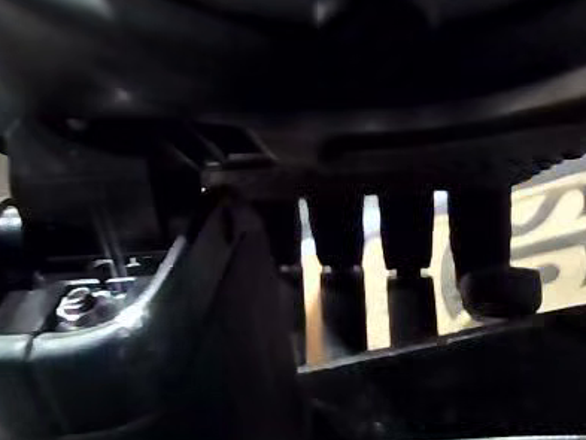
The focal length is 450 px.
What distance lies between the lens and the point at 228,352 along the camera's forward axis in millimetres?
64

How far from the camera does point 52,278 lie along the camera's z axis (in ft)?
0.20

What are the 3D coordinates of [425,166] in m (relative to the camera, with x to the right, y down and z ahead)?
(0.021, -0.008, 0.071)

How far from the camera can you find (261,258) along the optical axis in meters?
0.07

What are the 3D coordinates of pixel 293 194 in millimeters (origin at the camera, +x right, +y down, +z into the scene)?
(0, -4, 82)

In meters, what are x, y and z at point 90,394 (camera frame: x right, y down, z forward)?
(-0.023, 0.020, 0.051)

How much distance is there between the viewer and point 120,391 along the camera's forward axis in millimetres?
51

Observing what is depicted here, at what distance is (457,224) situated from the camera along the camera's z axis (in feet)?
0.36

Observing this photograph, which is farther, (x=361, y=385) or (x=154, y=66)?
(x=361, y=385)

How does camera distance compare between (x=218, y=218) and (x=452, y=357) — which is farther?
(x=452, y=357)

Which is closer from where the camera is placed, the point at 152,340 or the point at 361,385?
the point at 152,340

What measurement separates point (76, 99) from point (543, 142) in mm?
63

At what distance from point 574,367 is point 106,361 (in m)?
0.09

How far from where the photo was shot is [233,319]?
0.07m

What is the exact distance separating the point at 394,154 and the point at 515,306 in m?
0.06

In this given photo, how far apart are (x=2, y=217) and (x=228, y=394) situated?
40 millimetres

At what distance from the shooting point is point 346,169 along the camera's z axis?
0.07 metres

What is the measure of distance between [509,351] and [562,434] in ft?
0.07

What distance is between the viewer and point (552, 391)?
88 millimetres

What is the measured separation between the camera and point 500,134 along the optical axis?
2.44 inches

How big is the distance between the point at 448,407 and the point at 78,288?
77 mm
